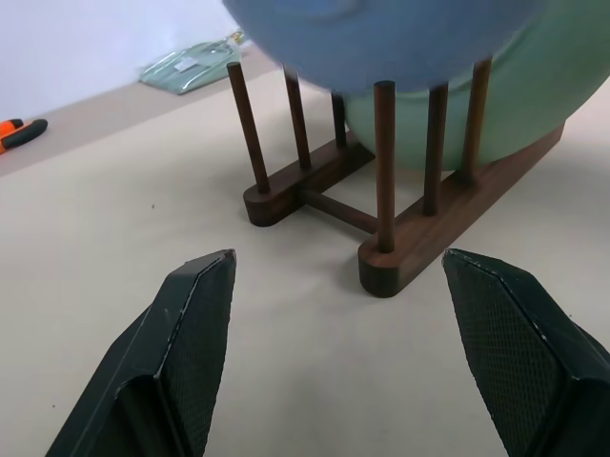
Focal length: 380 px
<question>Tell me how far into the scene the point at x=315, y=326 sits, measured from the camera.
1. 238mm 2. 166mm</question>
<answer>2</answer>
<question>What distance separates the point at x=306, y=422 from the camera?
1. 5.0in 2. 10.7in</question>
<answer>1</answer>
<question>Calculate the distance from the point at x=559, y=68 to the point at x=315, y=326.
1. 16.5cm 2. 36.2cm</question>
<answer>1</answer>
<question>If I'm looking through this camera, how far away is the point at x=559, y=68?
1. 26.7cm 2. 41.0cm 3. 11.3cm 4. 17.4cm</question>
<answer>4</answer>
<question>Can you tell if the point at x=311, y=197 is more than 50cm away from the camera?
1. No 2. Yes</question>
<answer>1</answer>
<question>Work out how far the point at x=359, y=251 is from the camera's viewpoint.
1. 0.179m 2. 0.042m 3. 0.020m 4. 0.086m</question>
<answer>1</answer>
